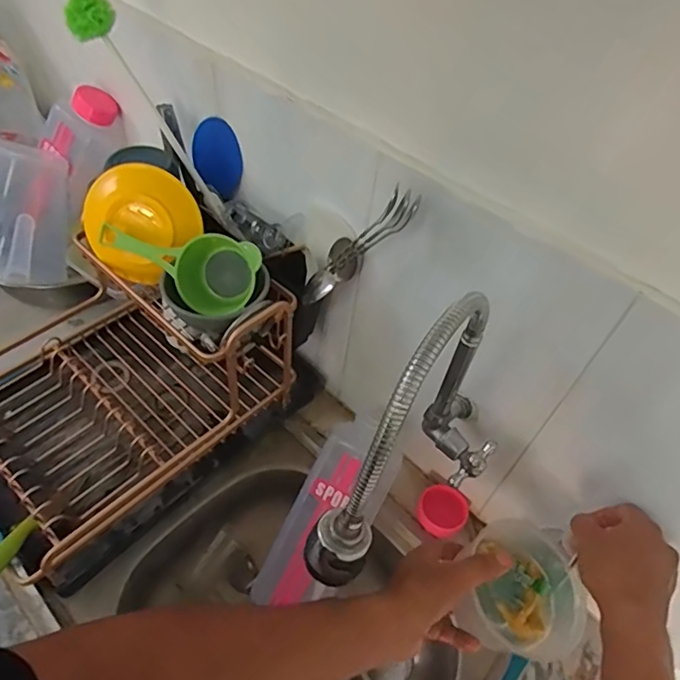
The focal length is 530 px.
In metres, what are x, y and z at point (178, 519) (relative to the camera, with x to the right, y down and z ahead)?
(-0.205, 0.229, 0.656)

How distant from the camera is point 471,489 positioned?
701 mm

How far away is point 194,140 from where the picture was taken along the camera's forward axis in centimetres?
65.8

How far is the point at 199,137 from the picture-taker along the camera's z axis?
0.66 meters

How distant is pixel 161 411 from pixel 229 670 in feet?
1.48

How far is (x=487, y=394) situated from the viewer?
0.57 metres

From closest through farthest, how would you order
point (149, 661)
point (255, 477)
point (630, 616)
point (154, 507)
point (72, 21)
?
point (149, 661), point (630, 616), point (72, 21), point (154, 507), point (255, 477)

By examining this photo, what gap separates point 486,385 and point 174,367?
1.493ft

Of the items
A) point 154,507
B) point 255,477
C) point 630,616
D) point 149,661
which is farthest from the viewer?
point 255,477

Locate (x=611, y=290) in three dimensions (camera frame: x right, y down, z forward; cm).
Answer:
(20.7, -3.7, 41.6)

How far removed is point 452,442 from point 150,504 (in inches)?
14.49

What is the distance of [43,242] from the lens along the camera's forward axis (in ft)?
2.72

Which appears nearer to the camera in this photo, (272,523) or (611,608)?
(611,608)

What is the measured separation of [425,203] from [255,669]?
0.40 m

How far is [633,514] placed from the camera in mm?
466

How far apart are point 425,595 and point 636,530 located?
0.603 feet

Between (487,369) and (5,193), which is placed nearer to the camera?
(487,369)

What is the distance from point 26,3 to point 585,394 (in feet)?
3.04

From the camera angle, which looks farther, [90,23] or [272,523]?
[272,523]

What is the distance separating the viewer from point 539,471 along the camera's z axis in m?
0.57

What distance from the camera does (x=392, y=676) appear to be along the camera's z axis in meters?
0.60

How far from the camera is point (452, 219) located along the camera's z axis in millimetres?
483

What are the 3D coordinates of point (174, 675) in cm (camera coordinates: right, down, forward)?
(-9.8, 19.8, 30.1)
